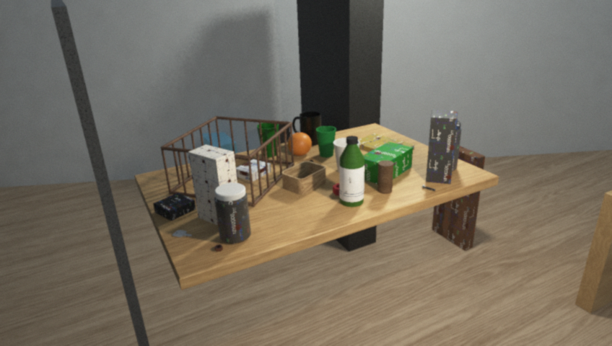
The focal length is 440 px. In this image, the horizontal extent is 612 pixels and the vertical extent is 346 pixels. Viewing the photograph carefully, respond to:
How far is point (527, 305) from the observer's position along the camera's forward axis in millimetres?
2126

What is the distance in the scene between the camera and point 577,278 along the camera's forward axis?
2.291 metres

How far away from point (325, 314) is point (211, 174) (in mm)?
1320

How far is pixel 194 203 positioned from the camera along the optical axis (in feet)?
3.804

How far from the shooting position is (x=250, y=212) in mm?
1144

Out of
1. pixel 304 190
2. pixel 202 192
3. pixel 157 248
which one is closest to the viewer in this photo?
pixel 202 192

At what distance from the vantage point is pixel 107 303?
2.249 meters

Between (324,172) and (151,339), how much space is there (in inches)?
51.45

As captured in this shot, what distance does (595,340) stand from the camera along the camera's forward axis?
1.912m

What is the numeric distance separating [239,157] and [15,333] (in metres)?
1.737

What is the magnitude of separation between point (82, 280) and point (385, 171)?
6.560 ft

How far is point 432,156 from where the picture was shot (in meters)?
1.231

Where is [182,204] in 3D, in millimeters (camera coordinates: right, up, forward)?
(-319, -81, 1137)

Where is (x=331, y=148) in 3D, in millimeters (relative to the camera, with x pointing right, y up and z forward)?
(84, 80, 1453)

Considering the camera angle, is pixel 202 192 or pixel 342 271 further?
pixel 342 271

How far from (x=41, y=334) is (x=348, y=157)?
1839 millimetres

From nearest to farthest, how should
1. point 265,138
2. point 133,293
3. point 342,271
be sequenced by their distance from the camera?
point 133,293
point 265,138
point 342,271

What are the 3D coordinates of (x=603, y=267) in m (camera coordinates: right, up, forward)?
(1.315, -0.416, 1.949)

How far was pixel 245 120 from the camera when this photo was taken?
1.402 metres

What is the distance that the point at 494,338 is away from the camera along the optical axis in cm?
194.4

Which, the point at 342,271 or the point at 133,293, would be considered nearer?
the point at 133,293

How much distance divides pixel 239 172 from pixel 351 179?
0.383 meters

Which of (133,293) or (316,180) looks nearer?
(133,293)
